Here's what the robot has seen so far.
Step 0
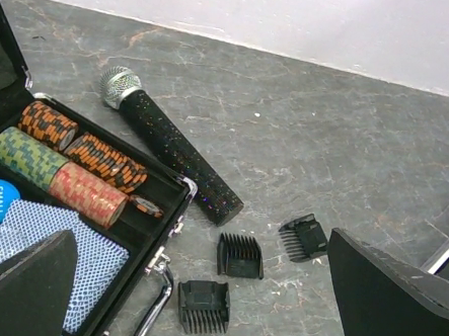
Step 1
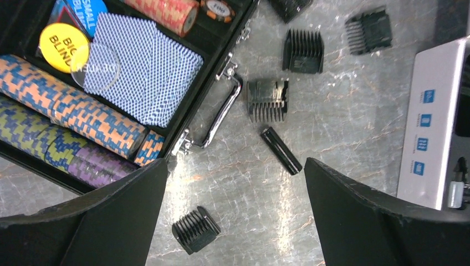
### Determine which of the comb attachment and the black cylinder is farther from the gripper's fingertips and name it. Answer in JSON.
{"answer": "comb attachment"}

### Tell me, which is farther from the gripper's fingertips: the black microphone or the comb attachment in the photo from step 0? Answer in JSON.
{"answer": "black microphone"}

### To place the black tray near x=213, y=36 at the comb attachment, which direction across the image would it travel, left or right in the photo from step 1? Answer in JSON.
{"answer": "right"}

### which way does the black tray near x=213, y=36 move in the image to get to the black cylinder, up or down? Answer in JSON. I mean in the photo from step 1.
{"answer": "down"}

